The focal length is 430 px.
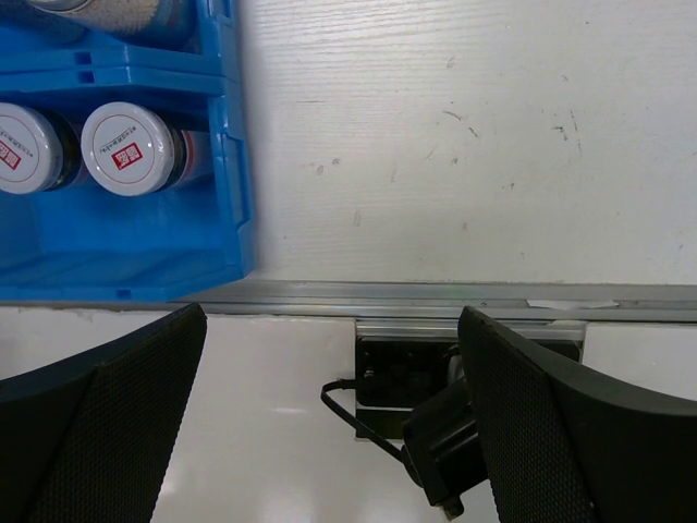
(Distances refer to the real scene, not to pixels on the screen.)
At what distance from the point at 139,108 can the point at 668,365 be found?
0.470m

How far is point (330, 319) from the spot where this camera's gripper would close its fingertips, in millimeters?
253

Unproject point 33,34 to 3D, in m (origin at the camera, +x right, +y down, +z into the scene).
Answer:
(-0.257, -0.190, 0.344)

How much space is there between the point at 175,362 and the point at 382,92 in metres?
0.290

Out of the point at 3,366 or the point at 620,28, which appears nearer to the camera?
the point at 620,28

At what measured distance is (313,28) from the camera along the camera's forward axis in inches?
13.38

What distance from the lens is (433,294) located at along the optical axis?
1.265ft

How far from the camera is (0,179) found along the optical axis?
0.969ft

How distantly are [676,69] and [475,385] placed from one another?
33.5cm

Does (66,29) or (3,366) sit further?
(3,366)

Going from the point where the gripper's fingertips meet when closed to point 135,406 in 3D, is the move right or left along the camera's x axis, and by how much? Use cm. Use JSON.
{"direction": "left", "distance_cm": 4.5}

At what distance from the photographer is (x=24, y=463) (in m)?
0.068

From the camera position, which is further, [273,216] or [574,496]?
[273,216]

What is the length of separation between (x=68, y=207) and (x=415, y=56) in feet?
1.133

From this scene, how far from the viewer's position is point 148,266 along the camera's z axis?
348 millimetres

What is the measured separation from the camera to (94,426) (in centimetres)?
8.6

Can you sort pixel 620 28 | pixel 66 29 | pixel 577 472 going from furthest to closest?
pixel 66 29 → pixel 620 28 → pixel 577 472

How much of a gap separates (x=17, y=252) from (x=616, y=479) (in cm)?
47.3

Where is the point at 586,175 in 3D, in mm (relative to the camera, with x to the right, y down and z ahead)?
(193, -75, 344)

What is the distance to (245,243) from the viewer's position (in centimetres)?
35.0

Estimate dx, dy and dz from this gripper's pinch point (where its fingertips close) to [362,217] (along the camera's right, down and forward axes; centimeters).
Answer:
(1.8, -6.1, 22.5)

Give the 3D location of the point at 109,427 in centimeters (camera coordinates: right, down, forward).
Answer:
(-5.2, 3.4, 9.1)

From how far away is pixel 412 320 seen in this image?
0.394m

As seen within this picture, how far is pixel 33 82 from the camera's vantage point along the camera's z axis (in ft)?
0.867

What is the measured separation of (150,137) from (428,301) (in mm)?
258

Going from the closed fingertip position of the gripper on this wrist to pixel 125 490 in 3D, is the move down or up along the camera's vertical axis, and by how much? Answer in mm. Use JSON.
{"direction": "down", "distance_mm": 35}

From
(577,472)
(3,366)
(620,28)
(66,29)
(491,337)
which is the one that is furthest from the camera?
(3,366)
